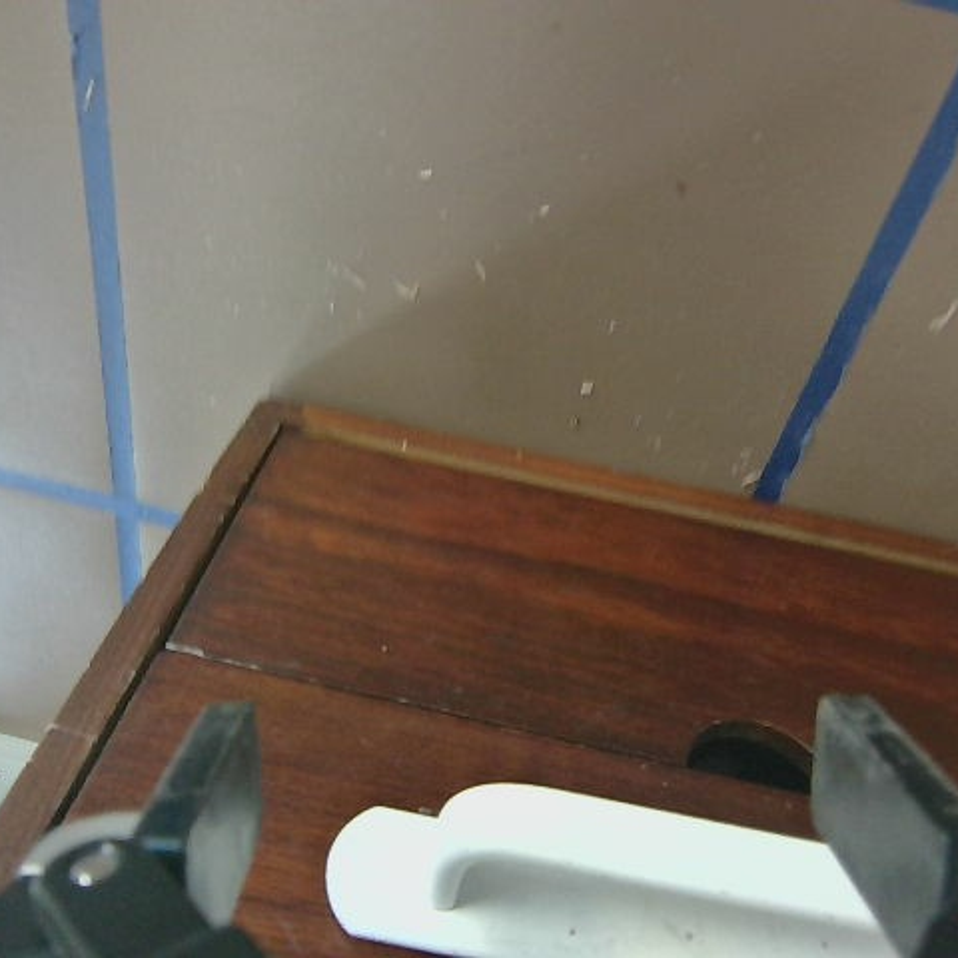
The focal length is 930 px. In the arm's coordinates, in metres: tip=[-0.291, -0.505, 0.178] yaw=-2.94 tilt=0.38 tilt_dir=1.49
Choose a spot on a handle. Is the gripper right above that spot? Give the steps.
Handle: at (613, 877)
Where the gripper would land: (569, 317)
Offset right in the image: about 0.015 m
Offset up in the image: about -0.045 m
Image right, in the arm's axes = (cos(yaw), sin(yaw)) = (cos(-2.94), sin(-2.94)) = (-0.980, -0.200)
Image up, in the arm's axes = (-sin(yaw), cos(yaw)) = (0.200, -0.980)
Move = offset right * image right + offset up * image up = 0.015 * (-0.980, -0.200) + (-0.045) * (0.200, -0.980) = (-0.024, 0.041) m
Target = tip + move = (-0.291, -0.505) + (-0.024, 0.041) = (-0.315, -0.464) m
Distance to move = sqrt((-0.024)^2 + 0.041^2) = 0.048 m
Lined up (within 0.02 m)? 0.048 >= 0.02, so no
